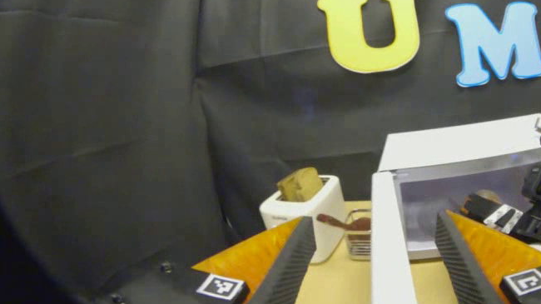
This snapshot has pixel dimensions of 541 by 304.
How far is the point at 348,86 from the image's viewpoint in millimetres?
765

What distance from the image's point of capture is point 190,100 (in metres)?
0.900

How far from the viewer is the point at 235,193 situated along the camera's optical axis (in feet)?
3.315

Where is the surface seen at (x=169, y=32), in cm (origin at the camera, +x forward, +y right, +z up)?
(81.3, -39.4, 42.5)

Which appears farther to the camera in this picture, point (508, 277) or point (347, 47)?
point (347, 47)

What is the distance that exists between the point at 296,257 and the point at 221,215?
3.115 ft

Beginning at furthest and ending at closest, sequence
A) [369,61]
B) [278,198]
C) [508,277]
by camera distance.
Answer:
[369,61], [278,198], [508,277]

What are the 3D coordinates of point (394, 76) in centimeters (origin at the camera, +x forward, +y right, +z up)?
(70.8, 36.8, 25.8)

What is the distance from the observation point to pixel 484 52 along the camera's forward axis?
0.564 meters

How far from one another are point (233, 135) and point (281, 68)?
30.7 centimetres

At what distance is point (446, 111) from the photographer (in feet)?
2.182

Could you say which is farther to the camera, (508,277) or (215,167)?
(215,167)

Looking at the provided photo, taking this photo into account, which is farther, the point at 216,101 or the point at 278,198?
the point at 216,101

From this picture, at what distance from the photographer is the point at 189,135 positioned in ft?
2.939

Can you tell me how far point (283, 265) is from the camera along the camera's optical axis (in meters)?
0.110

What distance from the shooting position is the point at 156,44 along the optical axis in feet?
2.570

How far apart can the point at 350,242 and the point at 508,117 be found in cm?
65.6

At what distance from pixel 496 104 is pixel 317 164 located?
0.624 meters

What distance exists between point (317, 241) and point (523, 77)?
2.730ft

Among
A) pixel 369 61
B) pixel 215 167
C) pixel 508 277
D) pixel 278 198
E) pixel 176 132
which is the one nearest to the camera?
pixel 508 277

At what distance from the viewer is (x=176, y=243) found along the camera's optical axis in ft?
2.800

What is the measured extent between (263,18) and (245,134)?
0.460 meters

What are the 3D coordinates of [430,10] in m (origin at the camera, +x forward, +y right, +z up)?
(0.619, 0.486, 0.513)
